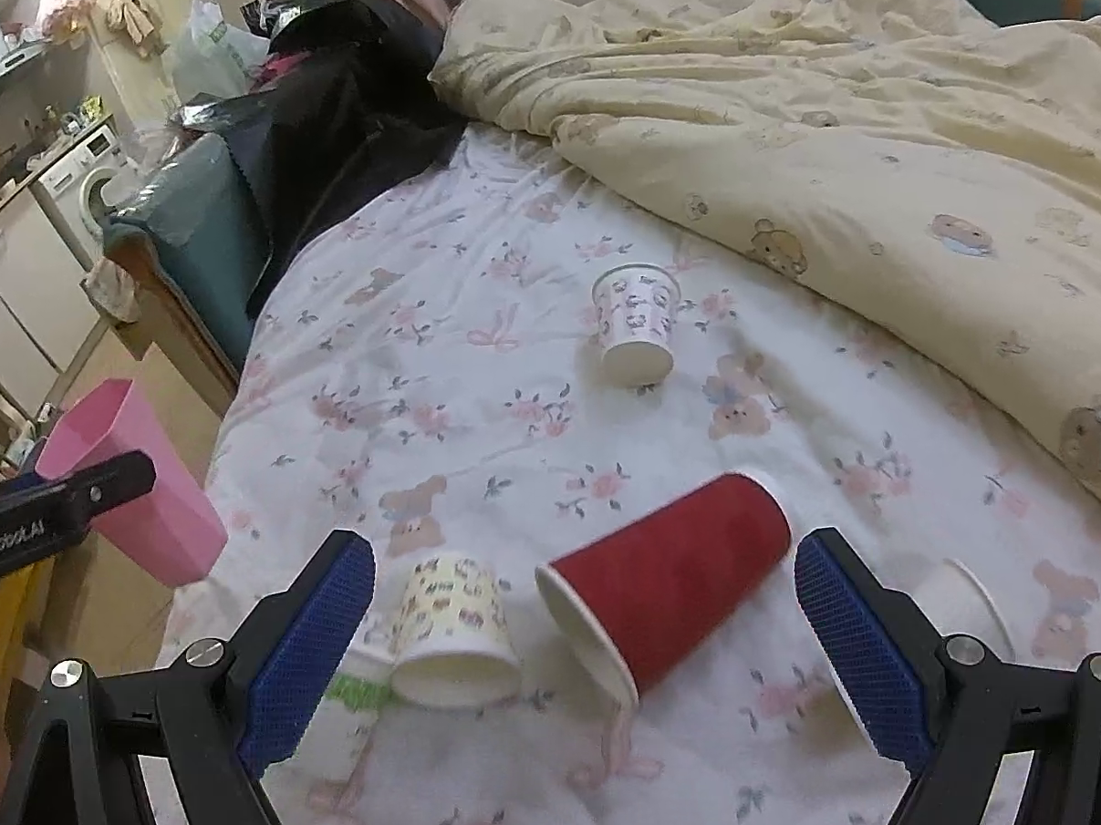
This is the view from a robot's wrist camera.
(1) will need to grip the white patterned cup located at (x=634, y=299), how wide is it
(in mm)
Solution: about 56mm
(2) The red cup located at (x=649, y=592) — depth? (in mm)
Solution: about 241mm
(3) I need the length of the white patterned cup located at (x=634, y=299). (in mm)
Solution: about 91mm
